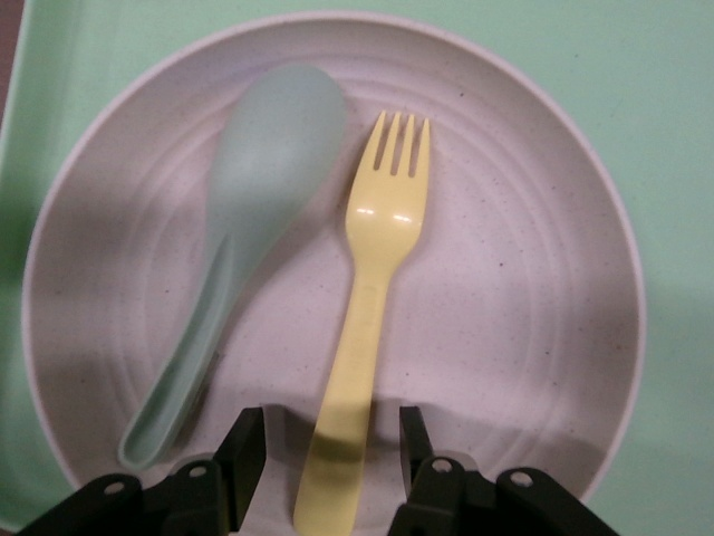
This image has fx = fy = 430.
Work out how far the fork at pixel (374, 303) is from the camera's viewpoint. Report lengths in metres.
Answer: Approx. 0.152 metres
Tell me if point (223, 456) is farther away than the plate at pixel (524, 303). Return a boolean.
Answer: False
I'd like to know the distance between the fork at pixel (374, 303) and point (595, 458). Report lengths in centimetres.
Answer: Approx. 9.0 centimetres
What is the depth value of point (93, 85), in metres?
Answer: Approx. 0.158 metres
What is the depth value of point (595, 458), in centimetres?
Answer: Approx. 14.3 centimetres
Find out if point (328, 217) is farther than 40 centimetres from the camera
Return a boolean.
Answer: False
